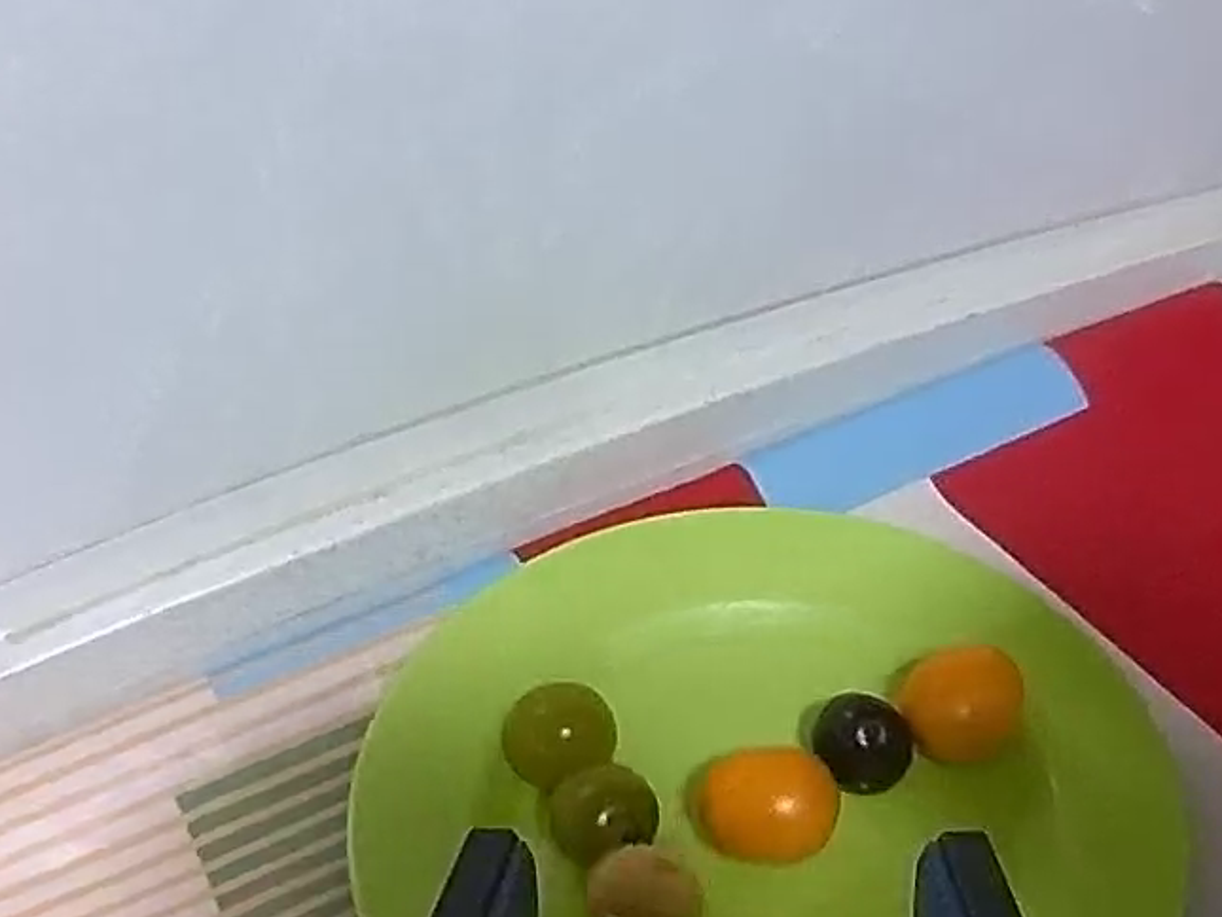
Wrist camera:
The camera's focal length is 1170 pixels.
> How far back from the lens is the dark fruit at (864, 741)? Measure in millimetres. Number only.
303
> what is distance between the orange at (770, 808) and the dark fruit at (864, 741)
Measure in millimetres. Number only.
36
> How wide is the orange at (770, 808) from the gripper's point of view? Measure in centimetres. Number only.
3.9
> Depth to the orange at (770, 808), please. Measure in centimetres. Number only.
28.2
